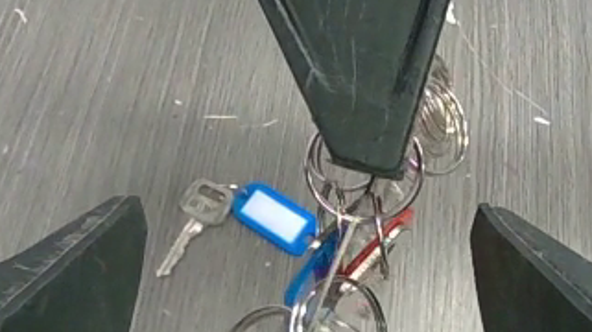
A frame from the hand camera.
Coming at the bare key at (207, 203) from the side opposite the gripper: is that from the right or left in the image?
Left.
If every pixel's x were replaced by width minus x, which side would the bare key at (207, 203) land on, left or right?
Right.
